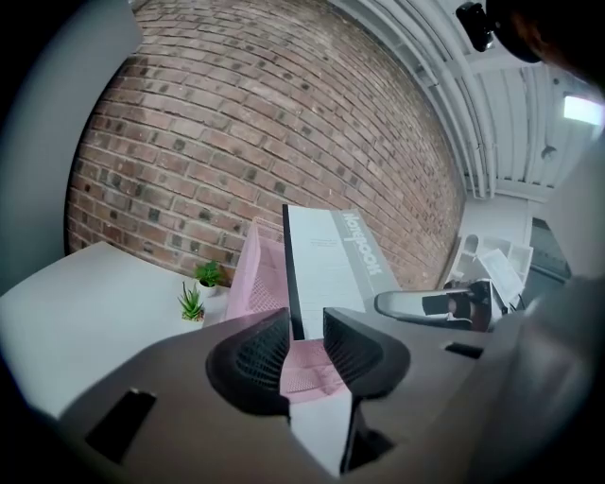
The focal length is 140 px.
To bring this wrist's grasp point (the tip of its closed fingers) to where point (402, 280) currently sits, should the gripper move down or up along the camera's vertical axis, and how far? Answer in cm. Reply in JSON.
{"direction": "down", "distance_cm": 26.3}

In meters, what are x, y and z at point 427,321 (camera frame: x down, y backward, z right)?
(0.080, -0.102, 0.121)

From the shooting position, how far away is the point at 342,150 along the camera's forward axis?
508mm

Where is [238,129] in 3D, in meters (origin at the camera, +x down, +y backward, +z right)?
(-0.345, -0.358, -0.204)

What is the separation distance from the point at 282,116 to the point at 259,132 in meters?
0.101

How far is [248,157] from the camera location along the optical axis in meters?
0.396

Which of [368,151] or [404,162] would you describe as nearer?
[368,151]

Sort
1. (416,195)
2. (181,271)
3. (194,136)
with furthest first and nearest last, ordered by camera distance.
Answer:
1. (416,195)
2. (181,271)
3. (194,136)

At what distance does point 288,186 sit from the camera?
47.2cm

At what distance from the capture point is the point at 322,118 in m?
0.441

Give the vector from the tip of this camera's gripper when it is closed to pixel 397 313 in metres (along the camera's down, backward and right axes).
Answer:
(0.019, -0.006, 0.084)

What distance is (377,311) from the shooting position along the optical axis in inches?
5.19

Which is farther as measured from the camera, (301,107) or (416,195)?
(416,195)

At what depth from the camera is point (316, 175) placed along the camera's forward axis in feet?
1.631

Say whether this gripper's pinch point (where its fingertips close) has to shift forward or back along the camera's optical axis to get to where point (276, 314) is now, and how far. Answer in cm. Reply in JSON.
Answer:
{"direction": "back", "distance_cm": 2.3}

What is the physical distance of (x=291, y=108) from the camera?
0.392 m

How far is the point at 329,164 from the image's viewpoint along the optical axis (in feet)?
1.655

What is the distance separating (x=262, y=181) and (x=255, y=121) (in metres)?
0.205

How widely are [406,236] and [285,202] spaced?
82.7 centimetres

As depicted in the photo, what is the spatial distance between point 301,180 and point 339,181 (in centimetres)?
16.7

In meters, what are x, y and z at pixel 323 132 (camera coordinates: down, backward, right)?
(-0.404, -0.459, 0.074)

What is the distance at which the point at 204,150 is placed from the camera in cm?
33.8

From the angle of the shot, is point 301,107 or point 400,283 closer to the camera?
point 301,107

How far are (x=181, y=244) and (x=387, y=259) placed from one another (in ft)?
3.299

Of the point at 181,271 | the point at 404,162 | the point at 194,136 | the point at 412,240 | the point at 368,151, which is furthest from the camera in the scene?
the point at 412,240

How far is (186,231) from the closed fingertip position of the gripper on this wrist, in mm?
474

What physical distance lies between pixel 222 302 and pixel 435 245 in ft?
5.645
